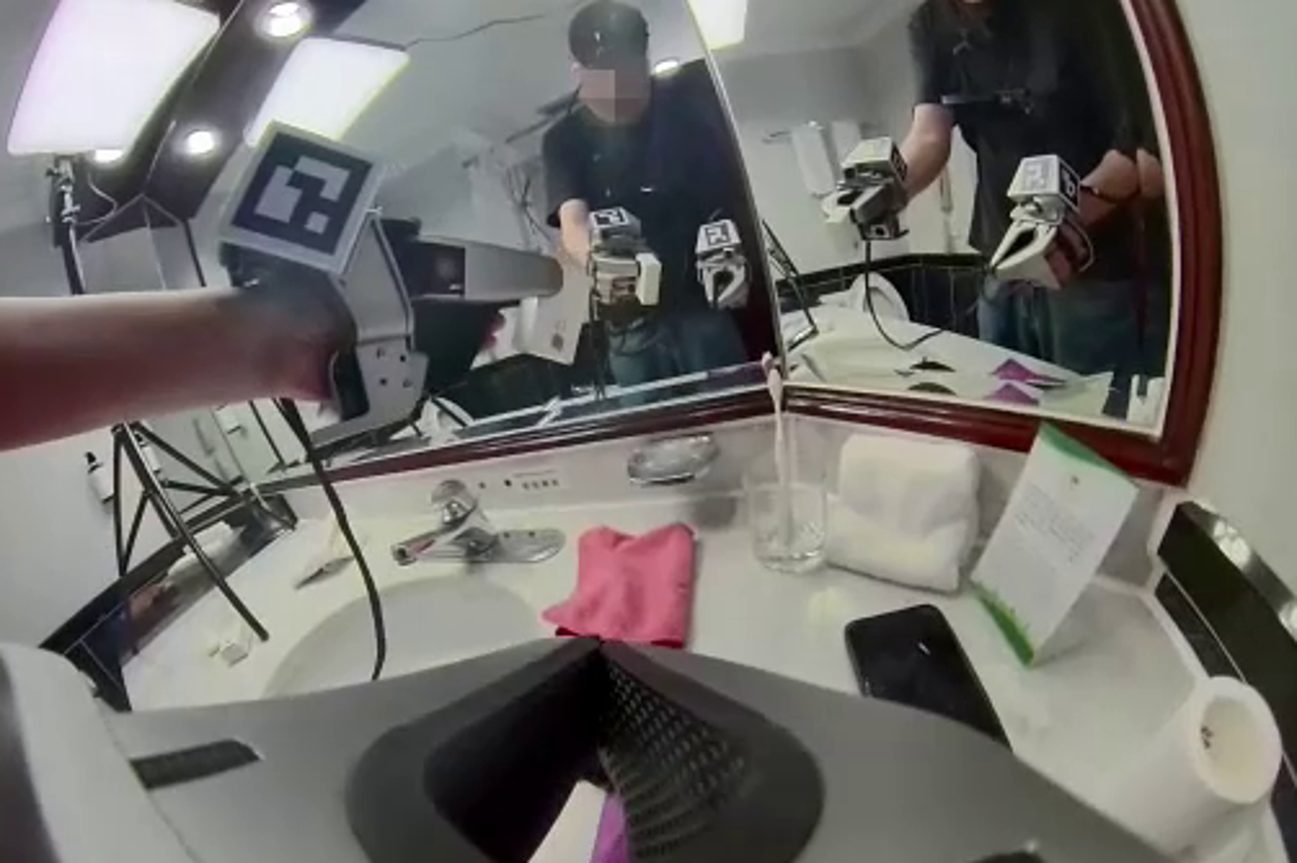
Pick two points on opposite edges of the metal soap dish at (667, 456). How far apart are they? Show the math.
Physical size ≈ 10.5 cm
Opposite edges: (627, 467), (717, 454)
Size in the image = √((717 − 627)² + (467 − 454)²) = 91 px
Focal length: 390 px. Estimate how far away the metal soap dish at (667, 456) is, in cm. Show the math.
Depth = focal length × physical size ÷ size in the image = 390 × 10.5 ÷ 91 = 45.0 cm
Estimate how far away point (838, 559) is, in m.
0.324
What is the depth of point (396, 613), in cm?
46.1
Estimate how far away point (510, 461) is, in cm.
57.9
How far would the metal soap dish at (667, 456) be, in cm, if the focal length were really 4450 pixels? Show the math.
Depth = focal length × physical size ÷ size in the image = 4450 × 10.5 ÷ 91 = 513.5 cm
